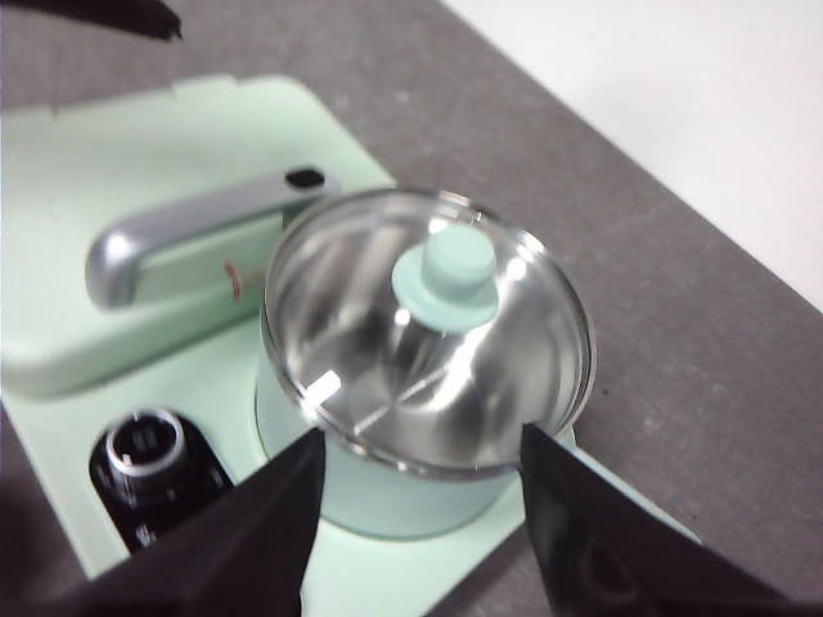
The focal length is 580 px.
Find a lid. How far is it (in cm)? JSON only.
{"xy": [416, 350], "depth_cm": 34.8}
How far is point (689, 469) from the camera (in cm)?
43.0
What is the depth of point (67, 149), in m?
0.343
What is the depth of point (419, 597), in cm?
27.7
